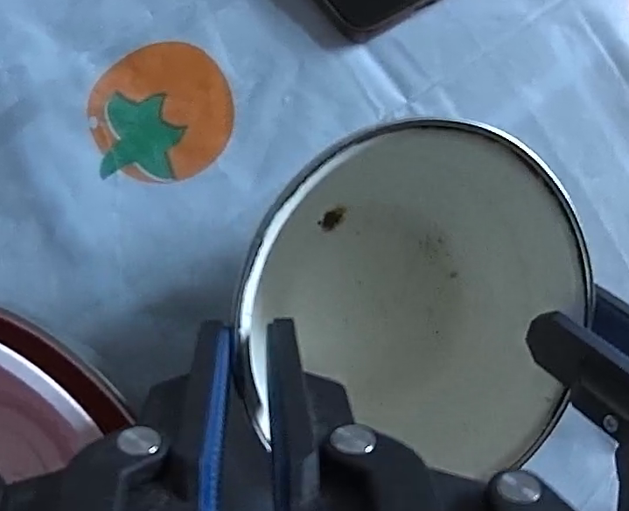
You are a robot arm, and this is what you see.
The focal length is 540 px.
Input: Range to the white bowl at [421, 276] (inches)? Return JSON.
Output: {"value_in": 6.6}
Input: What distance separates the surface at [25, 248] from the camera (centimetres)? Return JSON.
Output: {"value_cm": 16.6}
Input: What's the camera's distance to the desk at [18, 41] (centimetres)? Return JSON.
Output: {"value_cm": 17.0}
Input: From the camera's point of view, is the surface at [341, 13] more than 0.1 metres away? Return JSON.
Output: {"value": true}
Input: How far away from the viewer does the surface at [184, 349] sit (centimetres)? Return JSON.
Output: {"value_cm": 17.2}
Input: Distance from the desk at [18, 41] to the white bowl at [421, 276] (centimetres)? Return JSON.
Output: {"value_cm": 17.1}
